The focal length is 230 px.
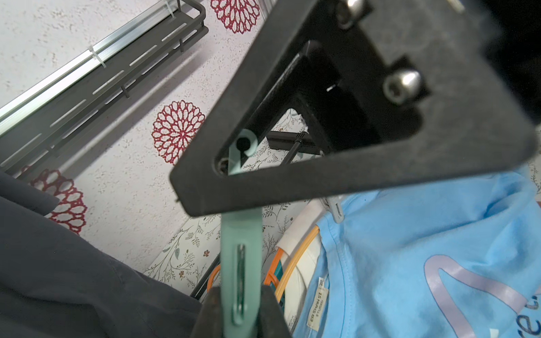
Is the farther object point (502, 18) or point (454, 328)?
point (454, 328)

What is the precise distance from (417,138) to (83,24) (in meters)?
0.575

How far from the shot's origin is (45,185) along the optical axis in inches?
15.86

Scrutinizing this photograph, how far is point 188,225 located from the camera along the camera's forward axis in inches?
23.52

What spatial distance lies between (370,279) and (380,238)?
4.7 centimetres

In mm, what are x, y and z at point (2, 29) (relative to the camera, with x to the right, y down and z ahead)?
(-433, -213, 321)

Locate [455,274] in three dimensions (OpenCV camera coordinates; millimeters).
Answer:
(159, 86, 219)

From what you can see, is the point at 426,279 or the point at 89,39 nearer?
the point at 426,279

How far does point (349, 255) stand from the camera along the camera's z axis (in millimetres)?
279

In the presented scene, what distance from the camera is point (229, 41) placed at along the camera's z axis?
631 millimetres

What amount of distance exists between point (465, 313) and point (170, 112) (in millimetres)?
586

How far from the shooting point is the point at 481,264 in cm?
21.1

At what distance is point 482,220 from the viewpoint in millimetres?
224

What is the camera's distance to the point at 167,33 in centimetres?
46.5

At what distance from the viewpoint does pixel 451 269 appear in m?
0.222

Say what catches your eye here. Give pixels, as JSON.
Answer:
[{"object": "mint green clothespin", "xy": [240, 249]}]

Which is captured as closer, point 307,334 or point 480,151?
point 480,151

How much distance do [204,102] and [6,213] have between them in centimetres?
45.5
